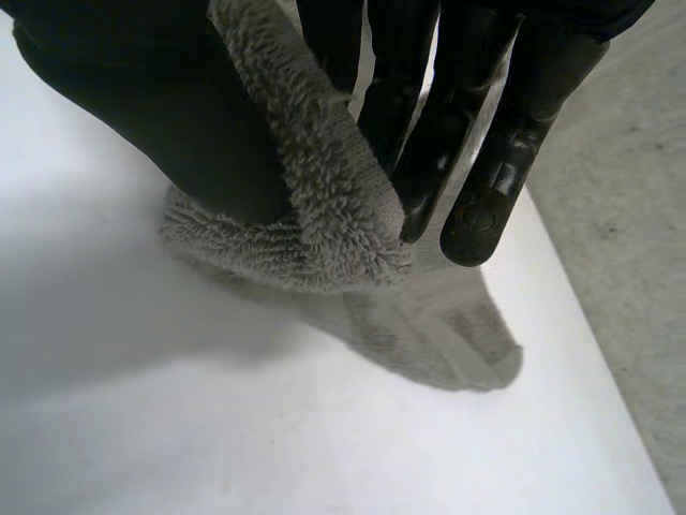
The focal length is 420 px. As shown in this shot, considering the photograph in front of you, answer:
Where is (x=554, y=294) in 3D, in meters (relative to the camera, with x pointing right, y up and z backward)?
(0.290, -0.055, -0.566)

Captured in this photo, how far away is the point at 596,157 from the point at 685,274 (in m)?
0.19

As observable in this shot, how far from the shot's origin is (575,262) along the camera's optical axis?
618mm

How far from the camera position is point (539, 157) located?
63.7cm

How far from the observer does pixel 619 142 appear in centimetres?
57.1

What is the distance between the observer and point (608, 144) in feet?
1.90

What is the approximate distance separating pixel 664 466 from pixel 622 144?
439mm

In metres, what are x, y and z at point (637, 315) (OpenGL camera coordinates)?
(0.409, -0.085, -0.574)

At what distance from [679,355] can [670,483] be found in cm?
17.6

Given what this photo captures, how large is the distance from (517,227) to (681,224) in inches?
7.98

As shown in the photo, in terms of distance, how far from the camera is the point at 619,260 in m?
0.58

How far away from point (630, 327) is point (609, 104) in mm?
309

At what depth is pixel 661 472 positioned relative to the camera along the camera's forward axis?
1.865ft

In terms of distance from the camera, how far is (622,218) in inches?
22.67

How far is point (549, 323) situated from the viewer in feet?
1.71

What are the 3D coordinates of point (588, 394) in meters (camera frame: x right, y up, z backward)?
(0.310, -0.174, -0.520)

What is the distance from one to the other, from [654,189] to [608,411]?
29.6 cm

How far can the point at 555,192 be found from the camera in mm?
627
